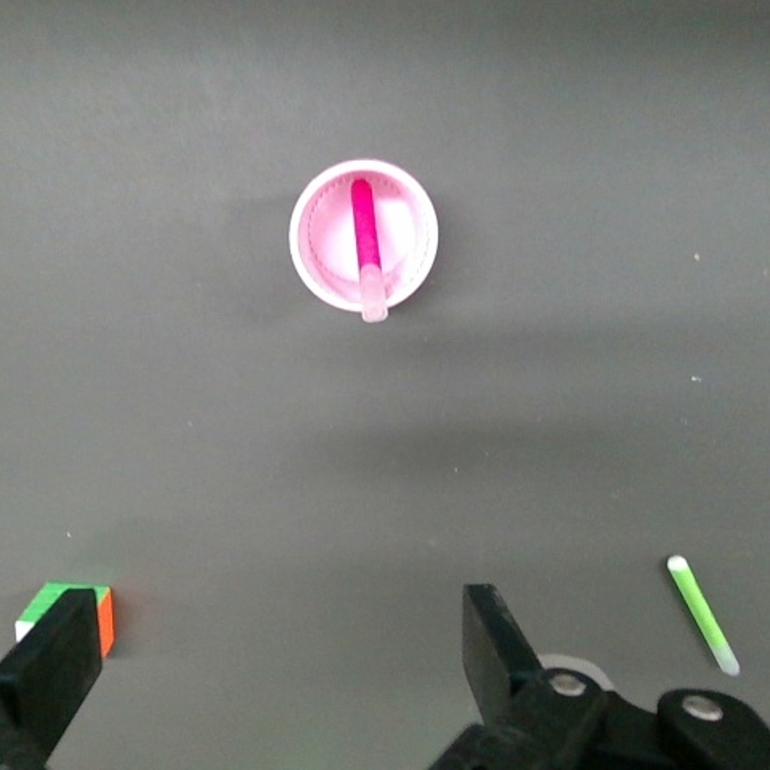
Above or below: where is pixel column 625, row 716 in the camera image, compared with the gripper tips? below
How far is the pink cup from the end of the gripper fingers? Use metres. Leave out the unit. 0.357
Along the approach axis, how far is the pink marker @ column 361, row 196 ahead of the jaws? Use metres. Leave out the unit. 0.283
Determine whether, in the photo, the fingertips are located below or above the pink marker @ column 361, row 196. below
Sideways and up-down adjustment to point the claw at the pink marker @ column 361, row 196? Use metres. right by 0.037 and up by 0.174
